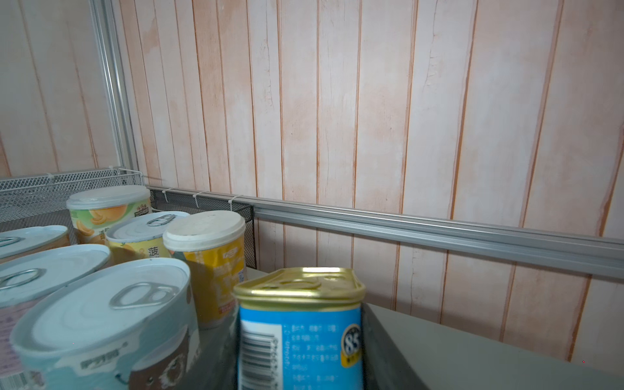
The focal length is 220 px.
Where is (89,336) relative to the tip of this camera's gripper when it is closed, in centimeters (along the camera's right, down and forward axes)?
(-9.1, 1.0, 0.2)

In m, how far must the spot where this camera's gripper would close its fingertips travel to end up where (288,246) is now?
0.36

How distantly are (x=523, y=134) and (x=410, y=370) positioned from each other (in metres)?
0.34

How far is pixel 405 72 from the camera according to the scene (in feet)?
1.02

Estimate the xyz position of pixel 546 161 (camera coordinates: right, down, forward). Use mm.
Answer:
(295, -33, 257)

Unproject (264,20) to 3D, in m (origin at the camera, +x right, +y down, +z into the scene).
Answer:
(-0.057, -0.286, 0.391)

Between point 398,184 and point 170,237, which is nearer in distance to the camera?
point 170,237

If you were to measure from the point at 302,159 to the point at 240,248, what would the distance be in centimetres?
25.1

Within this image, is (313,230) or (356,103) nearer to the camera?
(356,103)

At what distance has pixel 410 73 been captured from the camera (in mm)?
307

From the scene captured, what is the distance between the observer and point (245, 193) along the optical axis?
0.48 m

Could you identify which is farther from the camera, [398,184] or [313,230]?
[313,230]

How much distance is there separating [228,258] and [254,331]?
11.1 cm

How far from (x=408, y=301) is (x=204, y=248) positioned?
34.8 centimetres

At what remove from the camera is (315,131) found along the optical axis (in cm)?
38.8

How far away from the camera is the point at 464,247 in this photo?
0.920 feet

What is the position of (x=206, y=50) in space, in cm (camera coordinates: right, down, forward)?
(-18.9, -27.6, 45.7)

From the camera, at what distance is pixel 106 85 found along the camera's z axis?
0.56m

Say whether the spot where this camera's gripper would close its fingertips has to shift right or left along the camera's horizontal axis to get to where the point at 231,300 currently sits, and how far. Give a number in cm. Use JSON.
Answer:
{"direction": "left", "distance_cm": 5.3}

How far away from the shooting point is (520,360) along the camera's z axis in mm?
143

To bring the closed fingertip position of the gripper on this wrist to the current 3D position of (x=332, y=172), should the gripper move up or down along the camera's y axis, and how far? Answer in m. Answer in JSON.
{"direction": "up", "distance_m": 0.081}

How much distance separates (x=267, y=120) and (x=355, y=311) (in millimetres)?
398

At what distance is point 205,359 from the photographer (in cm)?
6.5

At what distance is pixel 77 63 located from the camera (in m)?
0.52

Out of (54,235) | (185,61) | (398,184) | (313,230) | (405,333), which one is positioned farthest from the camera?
(185,61)

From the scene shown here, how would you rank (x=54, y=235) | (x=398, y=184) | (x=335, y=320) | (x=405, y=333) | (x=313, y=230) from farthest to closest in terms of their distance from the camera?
1. (x=313, y=230)
2. (x=398, y=184)
3. (x=54, y=235)
4. (x=405, y=333)
5. (x=335, y=320)

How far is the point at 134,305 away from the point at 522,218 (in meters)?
0.41
